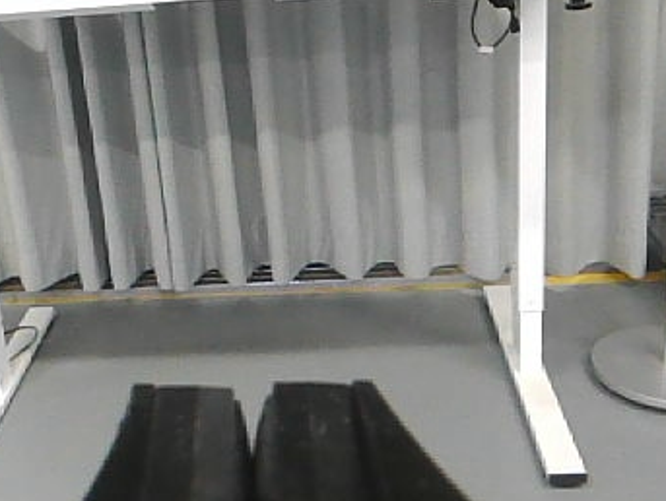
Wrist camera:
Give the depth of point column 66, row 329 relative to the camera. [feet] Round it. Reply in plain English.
In camera coordinates, point column 66, row 329 has a depth of 7 ft.
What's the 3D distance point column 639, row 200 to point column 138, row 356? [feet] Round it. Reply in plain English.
The 3D distance between point column 639, row 200 and point column 138, row 356 comes to 4 ft.
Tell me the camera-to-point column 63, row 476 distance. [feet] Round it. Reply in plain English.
From the lens, point column 63, row 476 is about 5 ft away.
